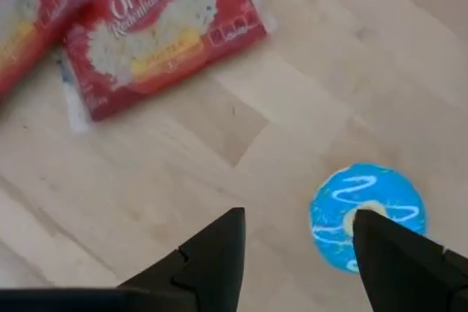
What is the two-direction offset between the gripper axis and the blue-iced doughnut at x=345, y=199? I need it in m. It's 0.047 metres right and 0.055 metres down.
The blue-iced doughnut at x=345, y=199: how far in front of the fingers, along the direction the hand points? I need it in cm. 12.4 centimetres more.
